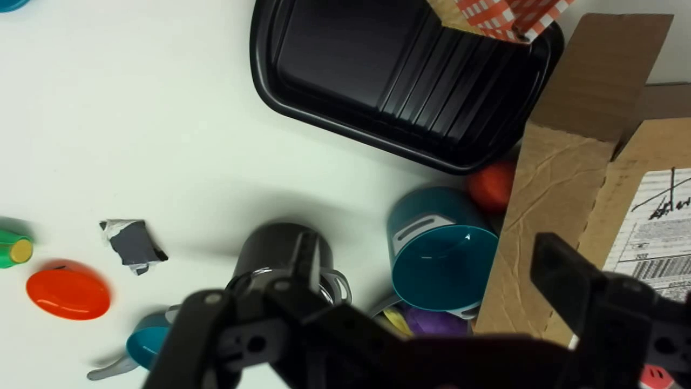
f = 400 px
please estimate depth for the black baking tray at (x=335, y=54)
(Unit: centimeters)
Around 34.4 cm.

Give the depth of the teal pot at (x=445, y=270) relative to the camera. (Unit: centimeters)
Around 44.9 cm.

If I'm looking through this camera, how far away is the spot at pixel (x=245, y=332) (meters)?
Around 0.111 m.

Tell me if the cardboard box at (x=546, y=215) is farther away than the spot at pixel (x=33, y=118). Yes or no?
No.

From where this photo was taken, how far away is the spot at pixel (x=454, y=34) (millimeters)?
Around 335 mm.

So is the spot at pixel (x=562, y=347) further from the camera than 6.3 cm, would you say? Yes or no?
Yes.

